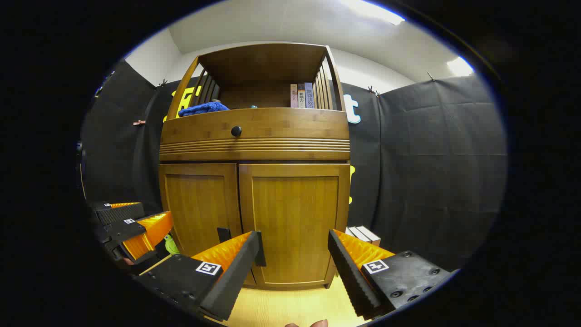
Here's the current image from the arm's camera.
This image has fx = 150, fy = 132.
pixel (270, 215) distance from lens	13 inches.
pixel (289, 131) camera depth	13 inches.
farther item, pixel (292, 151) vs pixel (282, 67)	Pixel (282, 67).
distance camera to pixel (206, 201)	13 inches.
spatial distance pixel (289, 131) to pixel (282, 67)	20 inches.
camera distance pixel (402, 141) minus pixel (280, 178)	18 inches.
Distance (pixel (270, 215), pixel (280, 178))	4 inches.
